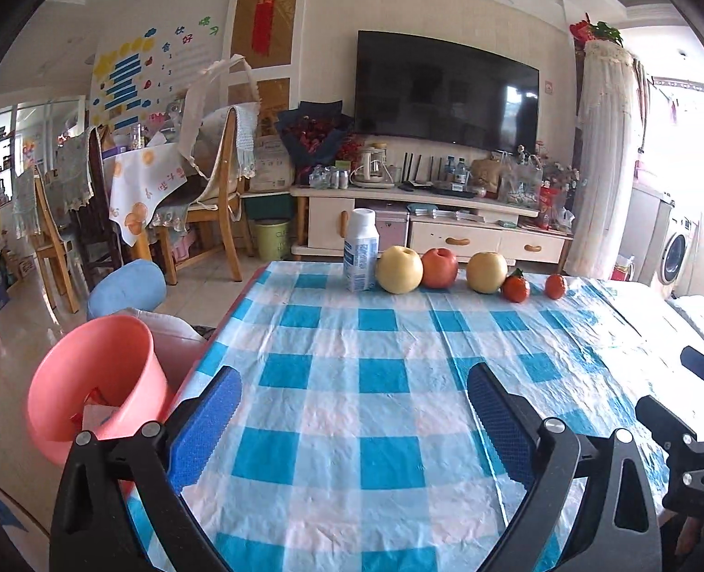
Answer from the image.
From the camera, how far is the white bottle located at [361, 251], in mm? 449 mm
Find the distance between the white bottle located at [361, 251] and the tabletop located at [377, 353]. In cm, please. 17.4 cm
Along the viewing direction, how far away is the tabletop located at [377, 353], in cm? 34.7 cm
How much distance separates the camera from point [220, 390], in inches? 3.5 in
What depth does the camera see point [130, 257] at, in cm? 113.9 cm
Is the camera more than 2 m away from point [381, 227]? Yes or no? no
